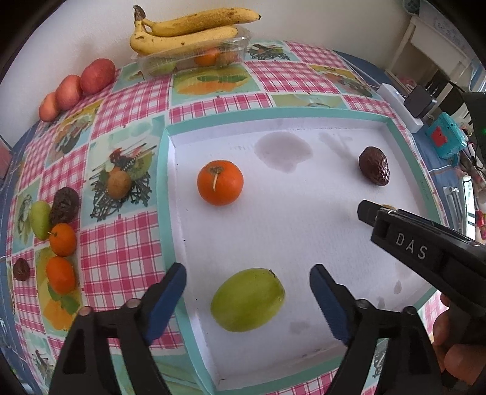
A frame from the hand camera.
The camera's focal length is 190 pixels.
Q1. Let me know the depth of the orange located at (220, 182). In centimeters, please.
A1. 13.0 cm or so.

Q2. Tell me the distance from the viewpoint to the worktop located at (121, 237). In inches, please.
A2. Roughly 5.7 in from the viewpoint.

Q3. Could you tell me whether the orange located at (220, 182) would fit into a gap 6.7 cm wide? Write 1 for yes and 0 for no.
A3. 1

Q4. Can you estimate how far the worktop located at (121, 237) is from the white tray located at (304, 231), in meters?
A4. 0.165 m or so.

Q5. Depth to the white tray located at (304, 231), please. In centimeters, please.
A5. Roughly 15.4 cm from the viewpoint.

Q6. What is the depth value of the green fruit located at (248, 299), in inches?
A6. Depth: 4.0 in.

